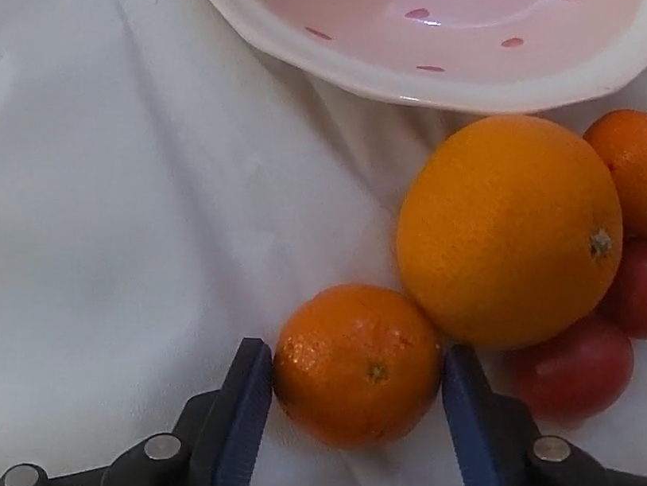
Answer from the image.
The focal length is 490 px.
Copying the photo's arrangement of the small mandarin near (358, 366) and the large orange near (509, 231) onto a shelf, which side would the small mandarin near (358, 366) occupy, right or left?
Left
Tallying items from right to left across the image, does the large orange near (509, 231) get tallied before the small mandarin near (358, 366)?
Yes
